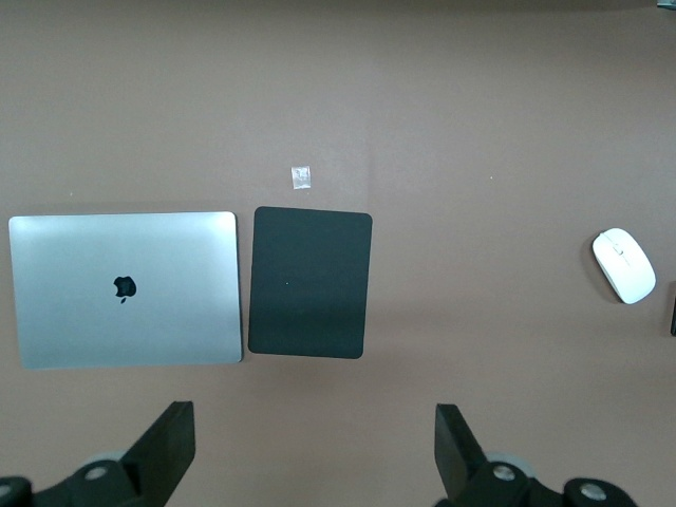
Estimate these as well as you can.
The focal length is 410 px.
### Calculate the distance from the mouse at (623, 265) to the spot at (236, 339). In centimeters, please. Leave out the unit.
55.4

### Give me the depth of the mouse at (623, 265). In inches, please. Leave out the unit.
22.5

